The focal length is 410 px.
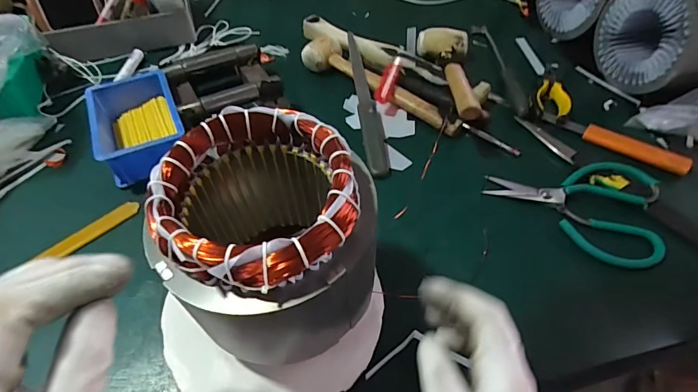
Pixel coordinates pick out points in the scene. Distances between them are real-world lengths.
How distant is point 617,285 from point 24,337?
0.481m

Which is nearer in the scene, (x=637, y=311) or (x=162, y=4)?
(x=637, y=311)

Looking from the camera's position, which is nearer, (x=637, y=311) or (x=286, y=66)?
(x=637, y=311)

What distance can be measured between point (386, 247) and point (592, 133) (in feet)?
1.088

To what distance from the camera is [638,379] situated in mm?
1105

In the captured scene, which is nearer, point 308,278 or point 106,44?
point 308,278

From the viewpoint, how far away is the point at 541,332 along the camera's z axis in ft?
1.269

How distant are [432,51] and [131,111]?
1.487ft

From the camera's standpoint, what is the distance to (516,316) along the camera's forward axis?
394 millimetres

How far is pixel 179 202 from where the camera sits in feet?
0.925

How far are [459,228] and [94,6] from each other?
24.97 inches

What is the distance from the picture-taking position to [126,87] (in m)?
0.548

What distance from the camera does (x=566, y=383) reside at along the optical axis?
0.364m

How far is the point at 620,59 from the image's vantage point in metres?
0.624

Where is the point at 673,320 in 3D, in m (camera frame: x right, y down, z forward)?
(0.314, 0.120, 0.397)

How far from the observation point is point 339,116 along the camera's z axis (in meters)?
0.576

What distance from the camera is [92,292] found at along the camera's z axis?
19.1cm

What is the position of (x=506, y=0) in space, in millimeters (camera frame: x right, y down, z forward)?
(325, -404, 851)

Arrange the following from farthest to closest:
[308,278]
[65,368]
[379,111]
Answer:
[379,111], [308,278], [65,368]

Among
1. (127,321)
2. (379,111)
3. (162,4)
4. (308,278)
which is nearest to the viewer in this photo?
(308,278)

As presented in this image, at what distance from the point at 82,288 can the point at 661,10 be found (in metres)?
0.720

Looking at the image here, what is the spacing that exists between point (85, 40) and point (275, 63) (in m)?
0.342

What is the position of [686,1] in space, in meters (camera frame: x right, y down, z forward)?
(0.431, -0.248, 0.523)
